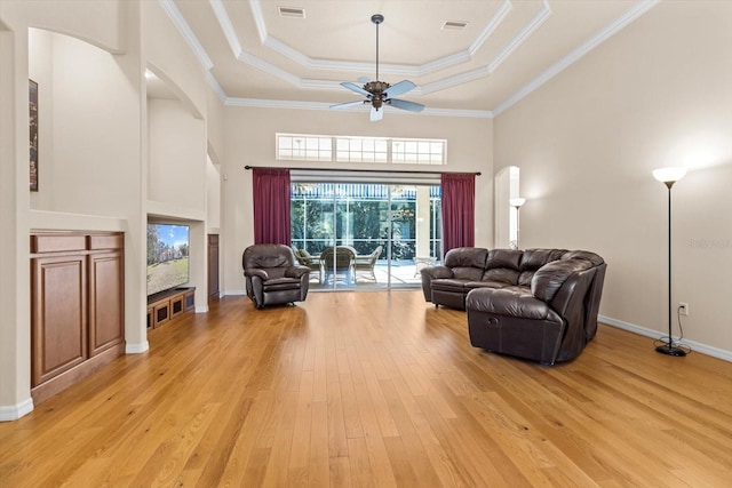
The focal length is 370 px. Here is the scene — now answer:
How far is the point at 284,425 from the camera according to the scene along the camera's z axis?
7.20 feet

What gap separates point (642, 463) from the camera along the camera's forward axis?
1.83 m

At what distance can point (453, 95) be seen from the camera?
691 cm

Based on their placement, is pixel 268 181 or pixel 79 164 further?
pixel 268 181

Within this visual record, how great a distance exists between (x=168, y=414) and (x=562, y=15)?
222 inches

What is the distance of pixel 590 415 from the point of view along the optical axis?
7.61 ft

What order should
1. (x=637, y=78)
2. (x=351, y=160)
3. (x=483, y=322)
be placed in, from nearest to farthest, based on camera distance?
(x=483, y=322) → (x=637, y=78) → (x=351, y=160)

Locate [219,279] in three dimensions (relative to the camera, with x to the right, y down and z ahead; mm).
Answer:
(-2797, 675, 6961)

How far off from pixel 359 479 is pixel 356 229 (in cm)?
608

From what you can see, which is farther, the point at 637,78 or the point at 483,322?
the point at 637,78

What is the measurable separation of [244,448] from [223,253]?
556 centimetres

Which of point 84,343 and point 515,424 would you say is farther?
point 84,343

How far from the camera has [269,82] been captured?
20.6ft

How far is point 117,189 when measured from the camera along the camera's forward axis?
3.44 meters

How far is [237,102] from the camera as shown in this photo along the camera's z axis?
7.03 m

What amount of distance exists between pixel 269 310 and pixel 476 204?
4792mm

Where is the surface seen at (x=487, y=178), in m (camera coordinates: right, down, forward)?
(2.62, -1.40, 7.86)

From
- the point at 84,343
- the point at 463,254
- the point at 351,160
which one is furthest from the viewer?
the point at 351,160

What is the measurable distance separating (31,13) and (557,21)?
517 centimetres

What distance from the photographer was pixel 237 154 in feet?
23.2

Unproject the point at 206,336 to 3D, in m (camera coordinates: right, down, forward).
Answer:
(-1.82, 1.05, 4.16)

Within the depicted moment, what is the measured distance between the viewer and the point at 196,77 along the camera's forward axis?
502 centimetres

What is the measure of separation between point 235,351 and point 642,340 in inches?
171
